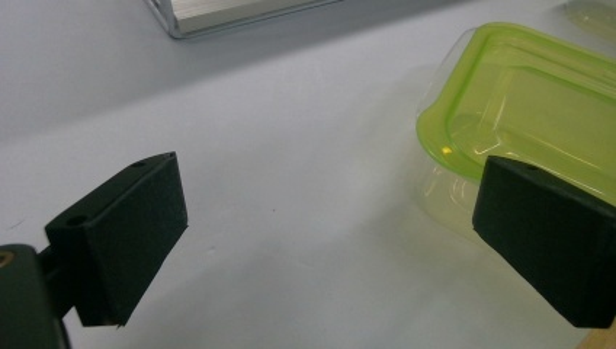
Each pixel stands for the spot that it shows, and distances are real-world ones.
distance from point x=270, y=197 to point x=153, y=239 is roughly 7.4 centimetres
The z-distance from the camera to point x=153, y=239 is 7.7 centimetres.
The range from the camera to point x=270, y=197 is 14.8 centimetres.
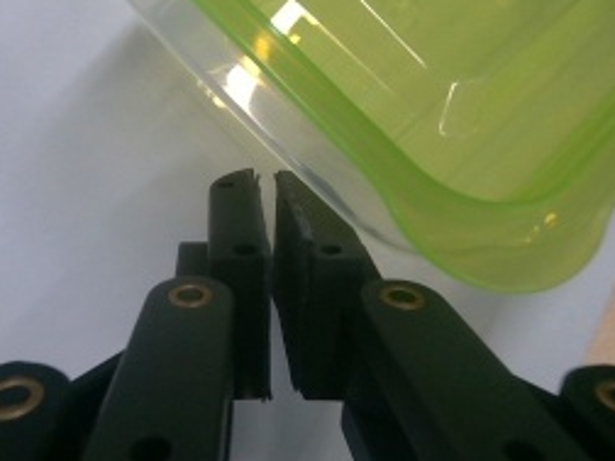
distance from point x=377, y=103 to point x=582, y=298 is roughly 7.4 centimetres
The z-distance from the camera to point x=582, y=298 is 14.6 centimetres.
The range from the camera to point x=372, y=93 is 15.8 centimetres.
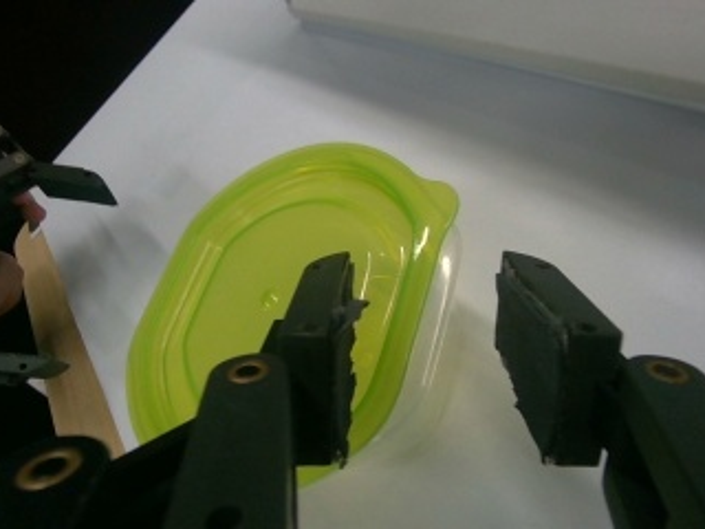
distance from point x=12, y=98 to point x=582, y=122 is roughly 61.4 centimetres
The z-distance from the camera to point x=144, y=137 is 38.6 centimetres.
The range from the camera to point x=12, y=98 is 55.6 centimetres.
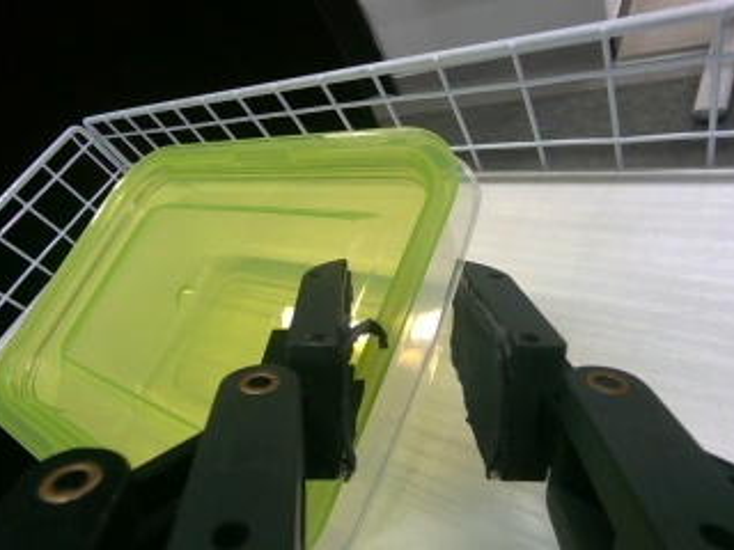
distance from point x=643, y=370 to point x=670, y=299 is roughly 2.2 centimetres
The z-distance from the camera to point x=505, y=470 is 7.7 centimetres.
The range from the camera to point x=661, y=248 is 14.3 centimetres.
